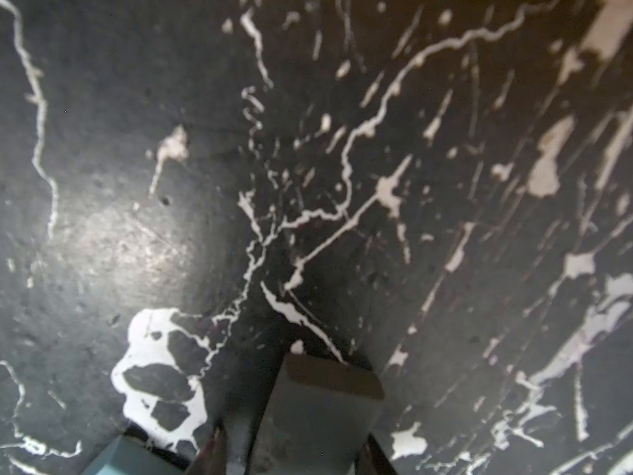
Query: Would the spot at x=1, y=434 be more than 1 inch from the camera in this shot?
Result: yes
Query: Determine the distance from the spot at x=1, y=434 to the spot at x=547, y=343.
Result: approx. 5.7 inches
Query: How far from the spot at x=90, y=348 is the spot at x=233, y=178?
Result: approx. 2.1 inches
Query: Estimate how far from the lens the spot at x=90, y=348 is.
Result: approx. 3.0 inches
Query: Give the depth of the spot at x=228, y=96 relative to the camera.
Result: approx. 2.4 inches
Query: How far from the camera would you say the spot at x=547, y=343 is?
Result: approx. 3.5 inches
